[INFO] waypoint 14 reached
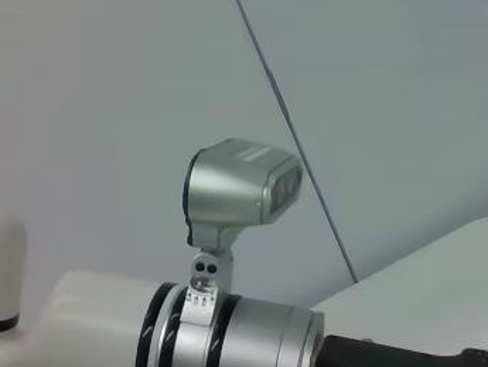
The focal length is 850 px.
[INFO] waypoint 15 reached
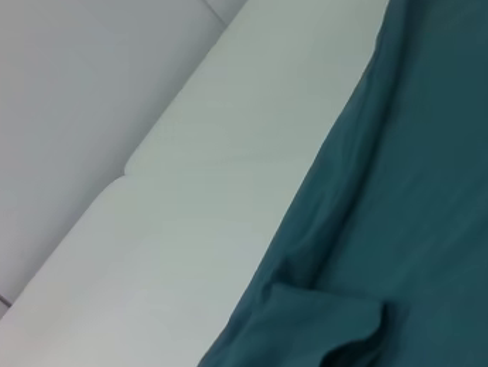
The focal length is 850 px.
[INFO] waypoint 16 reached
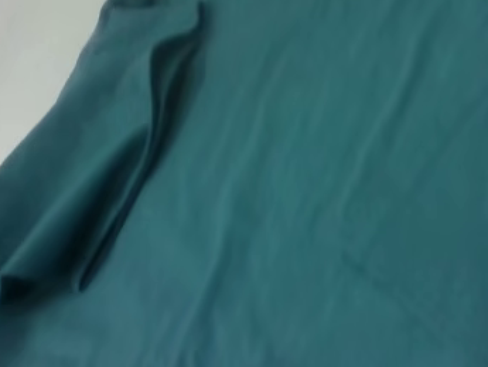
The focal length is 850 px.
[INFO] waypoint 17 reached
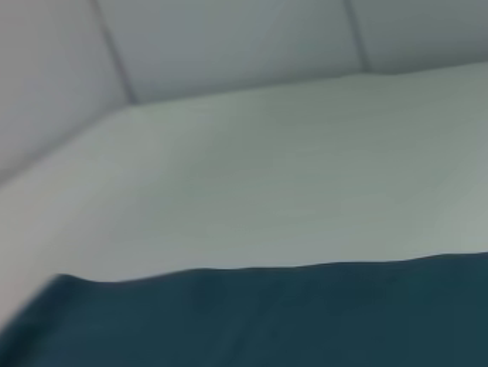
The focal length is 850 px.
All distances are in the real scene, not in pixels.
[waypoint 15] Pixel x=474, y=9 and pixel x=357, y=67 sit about 10.6 cm from each other.
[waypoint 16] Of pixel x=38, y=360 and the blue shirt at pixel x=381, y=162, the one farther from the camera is pixel x=38, y=360.
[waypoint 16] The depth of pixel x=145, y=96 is 50.1 cm.
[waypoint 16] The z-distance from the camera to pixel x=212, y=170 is 43.4 cm.
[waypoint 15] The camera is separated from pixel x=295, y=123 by 65.2 cm.
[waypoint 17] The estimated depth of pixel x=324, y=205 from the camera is 68.5 cm.
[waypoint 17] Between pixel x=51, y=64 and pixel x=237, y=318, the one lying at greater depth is pixel x=51, y=64.
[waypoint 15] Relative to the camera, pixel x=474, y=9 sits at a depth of 57.2 cm.
